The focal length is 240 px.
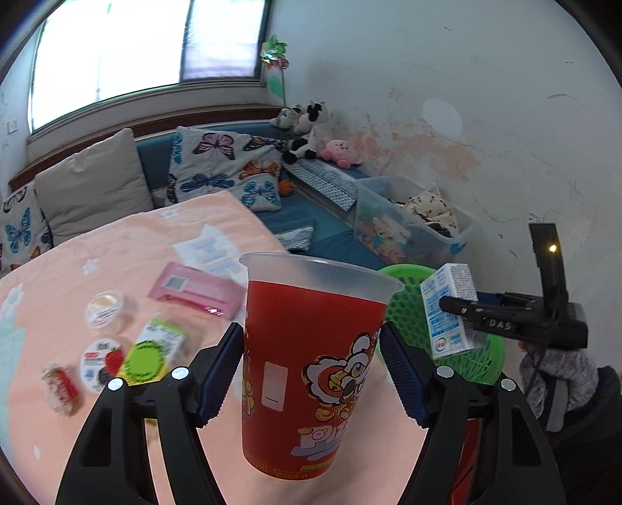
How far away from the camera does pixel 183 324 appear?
266 mm

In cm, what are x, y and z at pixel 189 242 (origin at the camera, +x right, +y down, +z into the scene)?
(-21.5, -3.9, 38.9)

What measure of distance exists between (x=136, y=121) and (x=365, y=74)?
1.456 meters

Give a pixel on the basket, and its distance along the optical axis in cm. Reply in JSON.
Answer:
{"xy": [412, 323], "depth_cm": 48.0}

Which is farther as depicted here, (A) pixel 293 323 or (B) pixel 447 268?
(B) pixel 447 268

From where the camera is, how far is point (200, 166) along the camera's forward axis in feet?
3.212

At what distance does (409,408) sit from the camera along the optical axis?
0.241ft

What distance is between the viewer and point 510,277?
697 mm

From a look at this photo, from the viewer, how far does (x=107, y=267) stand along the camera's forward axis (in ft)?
1.008

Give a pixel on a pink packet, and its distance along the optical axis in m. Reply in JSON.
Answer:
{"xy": [194, 289], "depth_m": 0.279}

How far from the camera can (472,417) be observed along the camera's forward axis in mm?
58

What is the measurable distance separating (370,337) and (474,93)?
39.78 inches

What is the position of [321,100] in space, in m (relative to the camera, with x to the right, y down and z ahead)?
(0.069, -0.982, 1.195)

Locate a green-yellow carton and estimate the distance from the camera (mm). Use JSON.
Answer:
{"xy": [152, 350], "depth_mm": 188}

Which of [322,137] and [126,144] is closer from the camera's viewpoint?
[126,144]

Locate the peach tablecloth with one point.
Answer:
[97, 280]

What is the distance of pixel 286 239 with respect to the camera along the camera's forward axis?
922mm

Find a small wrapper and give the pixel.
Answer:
[60, 385]

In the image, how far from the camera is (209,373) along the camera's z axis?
7.6cm

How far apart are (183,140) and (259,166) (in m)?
0.419

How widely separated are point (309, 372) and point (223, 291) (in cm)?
23.0

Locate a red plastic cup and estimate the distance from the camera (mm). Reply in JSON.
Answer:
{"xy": [307, 369], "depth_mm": 87}
